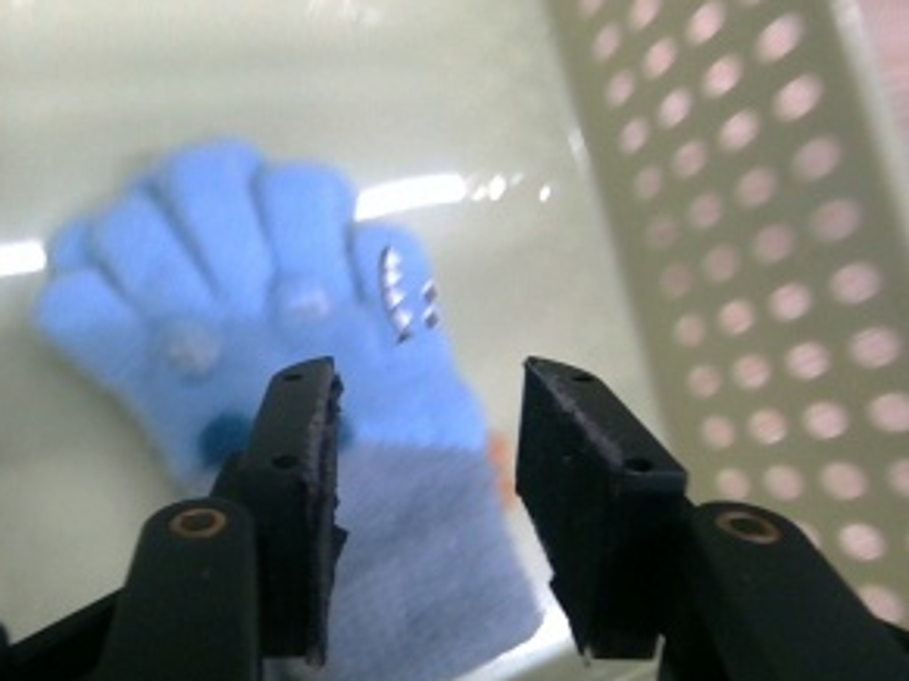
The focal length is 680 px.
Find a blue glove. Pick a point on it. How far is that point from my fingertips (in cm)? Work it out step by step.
Where the fingertips would meet: at (429, 417), depth: about 11.4 cm
Blue glove: at (223, 282), depth: about 15.5 cm
Ahead = object depth - fingertip depth = 15.5 - 11.4 = 4.1 cm
Right of the fingertips: about -4.4 cm
Down from the fingertips: about -2.8 cm
Total distance = sqrt(ahead^2 + right^2 + down^2) = sqrt(4.1^2 + (-4.4)^2 + (-2.8)^2) = 6.6 cm
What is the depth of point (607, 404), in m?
0.088
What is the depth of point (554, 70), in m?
0.222
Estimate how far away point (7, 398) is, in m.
0.155
